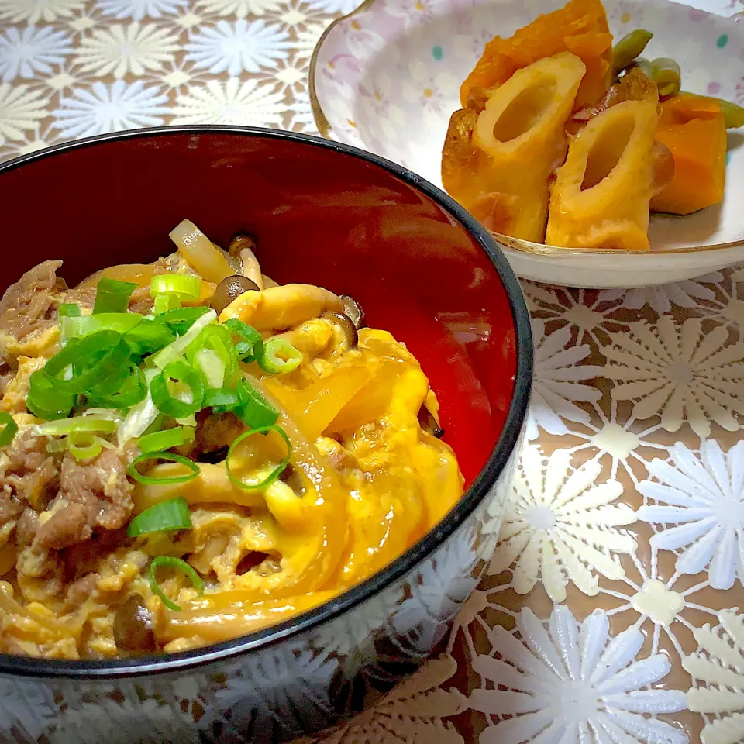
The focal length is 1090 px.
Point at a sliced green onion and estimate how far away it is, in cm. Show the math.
Position in the image: (90, 363)
Edges: (46, 376), (129, 352)
Size in the image = sqrt((129 - 46)^2 + (376 - 352)^2) = 86 px
Real size: about 1.9 cm
Depth = focal length * real size / size in the image = 1090 * 1.9 / 86 = 24.1 cm
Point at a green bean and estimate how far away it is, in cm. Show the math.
Position in the image: (629, 49)
Edges: (612, 69), (645, 30)
Size in the image = sqrt((645 - 612)^2 + (69 - 30)^2) = 51 px
Real size: about 1.7 cm
Depth = focal length * real size / size in the image = 1090 * 1.7 / 51 = 36.3 cm
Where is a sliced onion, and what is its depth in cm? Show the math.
Position in the image: (200, 252)
Edges: (176, 225), (224, 277)
Size in the image = sqrt((224 - 176)^2 + (277 - 225)^2) = 71 px
Real size: about 1.9 cm
Depth = focal length * real size / size in the image = 1090 * 1.9 / 71 = 29.2 cm
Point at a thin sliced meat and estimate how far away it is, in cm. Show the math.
Position in the image: (87, 501)
Edges: (44, 549), (124, 458)
Size in the image = sqrt((124 - 44)^2 + (549 - 458)^2) = 121 px
Real size: about 2.5 cm
Depth = focal length * real size / size in the image = 1090 * 2.5 / 121 = 22.5 cm
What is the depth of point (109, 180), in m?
0.28
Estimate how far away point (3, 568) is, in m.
0.23
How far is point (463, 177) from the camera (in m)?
0.33
